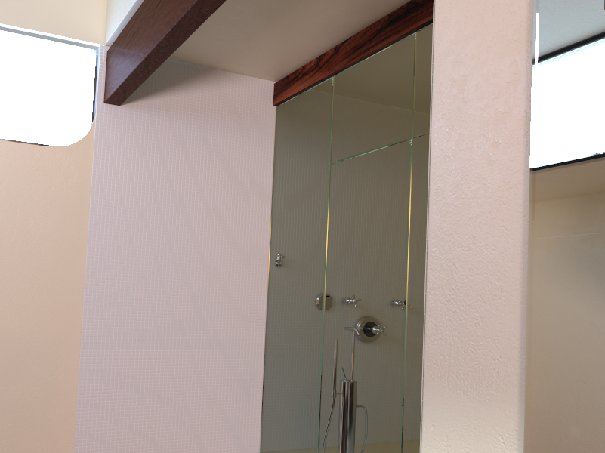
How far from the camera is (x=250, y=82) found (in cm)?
413

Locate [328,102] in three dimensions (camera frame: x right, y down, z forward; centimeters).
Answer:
(14, -66, 361)

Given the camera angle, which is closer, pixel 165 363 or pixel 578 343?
pixel 578 343

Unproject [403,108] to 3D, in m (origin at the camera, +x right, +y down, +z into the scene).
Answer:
(0.45, -0.52, 3.01)

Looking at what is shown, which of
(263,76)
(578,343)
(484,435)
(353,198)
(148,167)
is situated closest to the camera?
(578,343)

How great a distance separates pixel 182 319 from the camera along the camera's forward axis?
3749 mm

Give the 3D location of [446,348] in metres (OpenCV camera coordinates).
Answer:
(0.23, 0.19, 1.05)

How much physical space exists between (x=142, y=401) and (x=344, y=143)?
5.78 feet

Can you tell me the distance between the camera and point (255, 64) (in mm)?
3937

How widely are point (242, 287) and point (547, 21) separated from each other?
10.3 ft

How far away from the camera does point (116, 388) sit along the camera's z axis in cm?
355

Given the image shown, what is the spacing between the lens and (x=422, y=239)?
278 centimetres

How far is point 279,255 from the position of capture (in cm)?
393

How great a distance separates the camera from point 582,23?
89 cm

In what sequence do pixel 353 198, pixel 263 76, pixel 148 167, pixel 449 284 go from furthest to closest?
pixel 263 76, pixel 148 167, pixel 353 198, pixel 449 284

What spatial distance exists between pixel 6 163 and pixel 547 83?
3076 mm

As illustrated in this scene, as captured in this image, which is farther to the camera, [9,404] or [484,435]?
[9,404]

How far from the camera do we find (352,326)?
125 inches

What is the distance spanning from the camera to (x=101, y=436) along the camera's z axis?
3494mm

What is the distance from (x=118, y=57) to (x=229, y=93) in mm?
788

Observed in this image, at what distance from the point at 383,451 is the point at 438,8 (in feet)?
7.14

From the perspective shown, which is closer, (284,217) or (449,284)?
(449,284)

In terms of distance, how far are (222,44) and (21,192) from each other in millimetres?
1304
